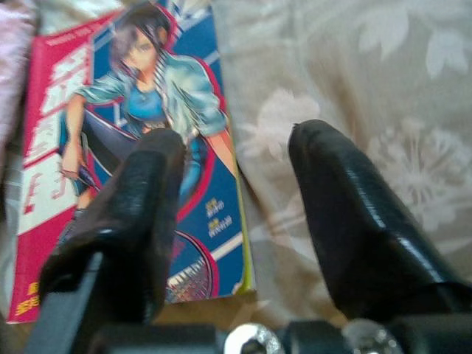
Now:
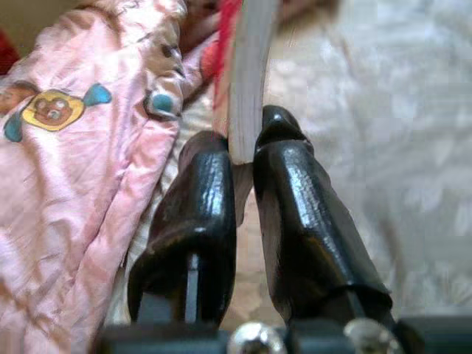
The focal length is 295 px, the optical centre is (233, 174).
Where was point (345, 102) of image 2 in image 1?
out of view
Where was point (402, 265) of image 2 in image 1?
[362, 134]
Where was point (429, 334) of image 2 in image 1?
on the gripper
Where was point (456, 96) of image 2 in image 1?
out of view
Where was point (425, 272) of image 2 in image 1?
[391, 137]
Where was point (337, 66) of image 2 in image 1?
out of view
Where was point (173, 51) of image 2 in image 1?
out of view
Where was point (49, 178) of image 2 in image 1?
out of view
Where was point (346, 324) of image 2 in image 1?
on the gripper
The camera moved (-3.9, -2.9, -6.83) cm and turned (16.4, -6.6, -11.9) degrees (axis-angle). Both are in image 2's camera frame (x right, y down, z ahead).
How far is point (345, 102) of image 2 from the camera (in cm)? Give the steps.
In image 1: out of view, so can't triangulate
Depth ≈ 34.0 cm
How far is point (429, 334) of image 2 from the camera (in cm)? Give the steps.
In image 1: it moves with the camera, so can't triangulate
Depth ≈ 5.0 cm
